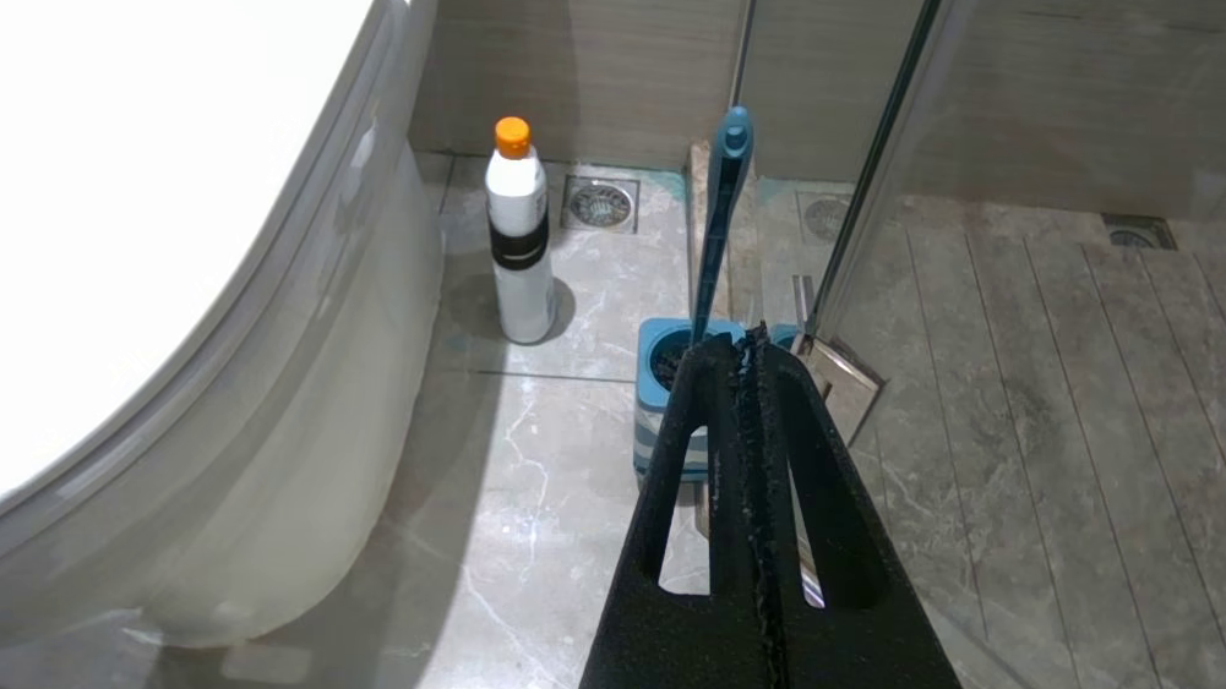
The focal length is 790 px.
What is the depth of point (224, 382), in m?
0.393
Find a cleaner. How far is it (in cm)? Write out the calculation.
Pixel: (519, 236)
Endpoints: (490, 233), (549, 228)
Apparent span = √((549 - 490)² + (233 - 228)²) = 59 px
True span ≈ 5.6 cm
Depth = focal length · true span / apparent span = 790 · 5.6 / 59 = 75.0 cm
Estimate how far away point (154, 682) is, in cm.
68.0
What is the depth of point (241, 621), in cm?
65.6
